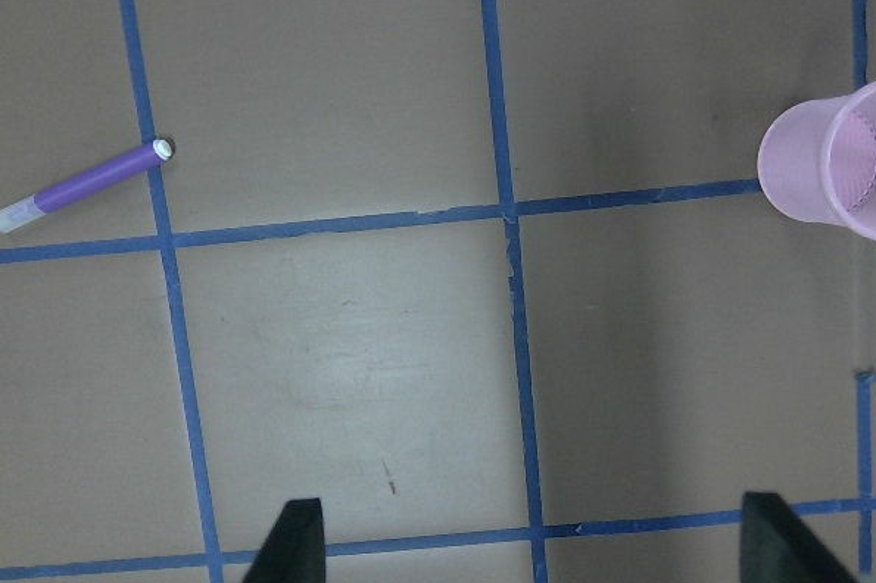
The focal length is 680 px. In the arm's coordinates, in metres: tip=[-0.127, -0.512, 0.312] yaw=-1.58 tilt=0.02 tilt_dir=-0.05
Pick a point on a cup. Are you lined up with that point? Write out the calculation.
Cup: pixel (870, 159)
Spot straight below the gripper: (496, 303)
Error right in the image ~ 0.255 m
Error up in the image ~ 0.095 m
Image right, in the arm's axes = (cos(yaw), sin(yaw)) = (cos(-1.58), sin(-1.58)) = (-0.009, -1.000)
Image up, in the arm's axes = (-sin(yaw), cos(yaw)) = (1.000, -0.009)
Move = error right * image right + error up * image up = 0.255 * (-0.009, -1.000) + 0.095 * (1.000, -0.009) = (0.093, -0.256) m
Goal = tip + move = (-0.127, -0.512) + (0.093, -0.256) = (-0.034, -0.768) m
Distance to move = sqrt(0.093**2 + (-0.256)**2) = 0.272 m
Lined up (within 0.02 m)? 0.272 >= 0.02, so no
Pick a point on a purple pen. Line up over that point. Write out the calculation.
Purple pen: pixel (89, 181)
Spot straight below the gripper: (496, 303)
Error right in the image ~ -0.273 m
Error up in the image ~ 0.090 m
Image right, in the arm's axes = (cos(yaw), sin(yaw)) = (cos(-1.58), sin(-1.58)) = (-0.009, -1.000)
Image up, in the arm's axes = (-sin(yaw), cos(yaw)) = (1.000, -0.009)
Move = error right * image right + error up * image up = -0.273 * (-0.009, -1.000) + 0.090 * (1.000, -0.009) = (0.092, 0.272) m
Goal = tip + move = (-0.127, -0.512) + (0.092, 0.272) = (-0.035, -0.240) m
Distance to move = sqrt(0.092**2 + 0.272**2) = 0.287 m
Lined up before the move (within 0.02 m)? 0.287 >= 0.02, so no
